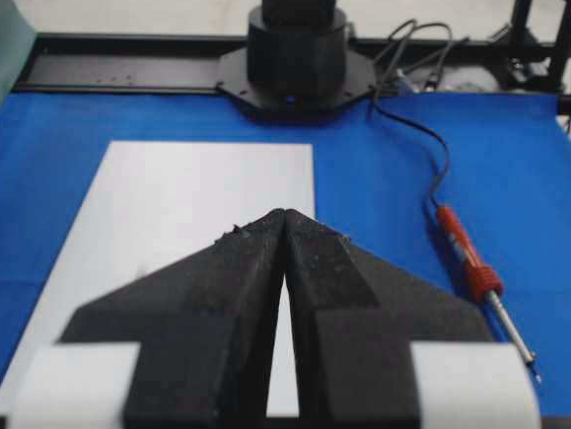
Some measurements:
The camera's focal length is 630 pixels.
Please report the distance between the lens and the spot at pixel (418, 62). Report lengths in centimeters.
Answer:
76.9 cm or so.
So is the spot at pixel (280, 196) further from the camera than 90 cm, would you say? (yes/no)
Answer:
No.
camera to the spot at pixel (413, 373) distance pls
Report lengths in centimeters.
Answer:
It's 6.8 cm away.
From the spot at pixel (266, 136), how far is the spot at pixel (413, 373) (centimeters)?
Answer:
Roughly 58.7 cm.
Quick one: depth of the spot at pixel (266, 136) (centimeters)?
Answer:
Roughly 64.6 cm.
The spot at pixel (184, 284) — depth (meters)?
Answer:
0.090 m, roughly.
